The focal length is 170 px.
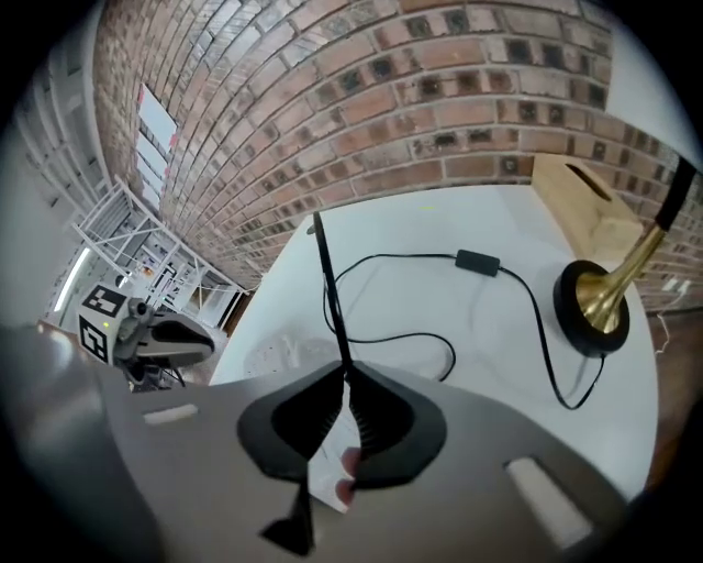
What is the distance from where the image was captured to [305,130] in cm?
32.0

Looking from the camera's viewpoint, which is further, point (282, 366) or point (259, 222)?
point (259, 222)

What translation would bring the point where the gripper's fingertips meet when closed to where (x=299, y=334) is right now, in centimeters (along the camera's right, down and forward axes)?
(-8.1, 4.3, 16.8)

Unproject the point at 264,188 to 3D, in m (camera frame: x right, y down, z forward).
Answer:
(-0.308, -0.328, 0.514)

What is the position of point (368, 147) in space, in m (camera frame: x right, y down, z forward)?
(0.044, -0.308, 0.326)

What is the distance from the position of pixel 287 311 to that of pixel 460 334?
0.985ft

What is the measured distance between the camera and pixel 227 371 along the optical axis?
0.296 m

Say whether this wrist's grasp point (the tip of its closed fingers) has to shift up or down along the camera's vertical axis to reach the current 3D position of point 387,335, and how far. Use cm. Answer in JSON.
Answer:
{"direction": "down", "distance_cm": 2.2}

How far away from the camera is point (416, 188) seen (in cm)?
37.5

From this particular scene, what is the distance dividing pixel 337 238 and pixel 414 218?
7.25 inches

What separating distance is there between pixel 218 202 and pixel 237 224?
0.152m

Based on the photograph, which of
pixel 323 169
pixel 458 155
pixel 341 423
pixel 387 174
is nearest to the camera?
pixel 341 423

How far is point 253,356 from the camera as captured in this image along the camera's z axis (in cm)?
26.7

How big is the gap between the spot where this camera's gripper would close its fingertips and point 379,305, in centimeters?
14.8

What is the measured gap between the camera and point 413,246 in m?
0.281

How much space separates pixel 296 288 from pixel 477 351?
33.6 cm

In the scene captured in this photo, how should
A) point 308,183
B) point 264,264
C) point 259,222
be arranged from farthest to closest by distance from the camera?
point 264,264 > point 259,222 > point 308,183

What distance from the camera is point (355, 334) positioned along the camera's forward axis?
0.232 metres

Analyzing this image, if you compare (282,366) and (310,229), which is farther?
(310,229)

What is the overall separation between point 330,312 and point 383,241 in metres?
0.173

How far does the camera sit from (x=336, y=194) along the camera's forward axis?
0.465m

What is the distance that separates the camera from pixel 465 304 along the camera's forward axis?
7.42 inches

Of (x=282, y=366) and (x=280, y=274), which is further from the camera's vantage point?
(x=280, y=274)

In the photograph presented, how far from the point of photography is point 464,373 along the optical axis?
14.7cm

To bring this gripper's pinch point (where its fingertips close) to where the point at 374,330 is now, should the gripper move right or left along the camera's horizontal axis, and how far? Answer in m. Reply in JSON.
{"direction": "right", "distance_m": 0.041}

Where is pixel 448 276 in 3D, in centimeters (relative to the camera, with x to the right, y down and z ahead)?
(14.4, -0.5, 22.0)

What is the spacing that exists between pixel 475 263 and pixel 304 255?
36.4 cm
